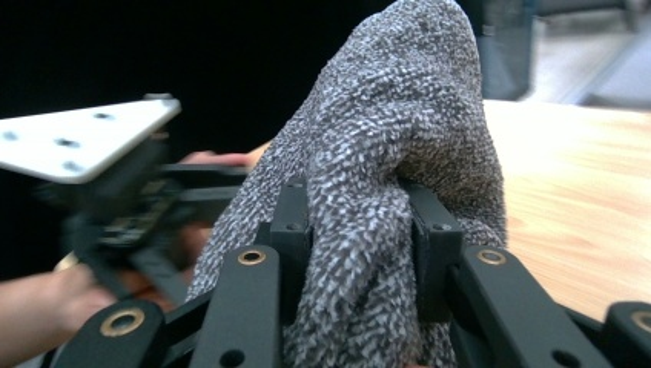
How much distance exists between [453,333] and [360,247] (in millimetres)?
27

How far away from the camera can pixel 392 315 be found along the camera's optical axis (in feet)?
0.229

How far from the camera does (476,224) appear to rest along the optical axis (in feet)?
0.330

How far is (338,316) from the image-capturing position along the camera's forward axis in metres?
0.067

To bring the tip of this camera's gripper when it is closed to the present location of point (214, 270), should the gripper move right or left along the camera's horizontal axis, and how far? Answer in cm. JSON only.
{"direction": "left", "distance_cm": 4.0}

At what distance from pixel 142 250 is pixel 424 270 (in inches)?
6.05

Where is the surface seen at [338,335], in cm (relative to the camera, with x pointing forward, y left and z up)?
(6.7, -0.3, -3.1)

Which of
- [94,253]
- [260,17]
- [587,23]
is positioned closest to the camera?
[94,253]

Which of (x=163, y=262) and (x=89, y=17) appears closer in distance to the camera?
(x=163, y=262)

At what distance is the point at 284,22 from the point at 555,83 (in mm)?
1717

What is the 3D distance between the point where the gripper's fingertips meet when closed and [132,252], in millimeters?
126

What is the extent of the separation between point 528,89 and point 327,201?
213.5 cm

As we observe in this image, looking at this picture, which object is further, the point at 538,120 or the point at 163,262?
the point at 538,120

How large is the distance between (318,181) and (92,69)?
79.5cm

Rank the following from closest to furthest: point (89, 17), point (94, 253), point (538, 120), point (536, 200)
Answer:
1. point (94, 253)
2. point (536, 200)
3. point (538, 120)
4. point (89, 17)

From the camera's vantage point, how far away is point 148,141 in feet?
0.580

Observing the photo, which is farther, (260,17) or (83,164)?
(260,17)

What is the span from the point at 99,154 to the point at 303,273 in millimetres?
126

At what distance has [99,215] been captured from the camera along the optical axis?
0.168 metres

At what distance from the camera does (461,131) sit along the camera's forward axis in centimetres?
8.9

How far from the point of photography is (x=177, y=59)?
78.0cm

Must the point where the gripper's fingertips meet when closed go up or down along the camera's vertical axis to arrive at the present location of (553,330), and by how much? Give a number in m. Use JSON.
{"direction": "down", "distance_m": 0.017}

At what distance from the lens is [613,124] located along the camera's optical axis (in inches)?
14.68

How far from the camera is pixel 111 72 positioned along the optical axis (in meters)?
0.699

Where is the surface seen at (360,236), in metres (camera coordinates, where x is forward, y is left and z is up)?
(0.071, -0.008, -0.011)

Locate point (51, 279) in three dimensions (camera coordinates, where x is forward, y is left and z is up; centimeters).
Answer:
(22.5, 18.6, -6.5)

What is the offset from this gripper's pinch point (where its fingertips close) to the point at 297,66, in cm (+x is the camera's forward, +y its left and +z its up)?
(90.2, 9.2, 36.3)
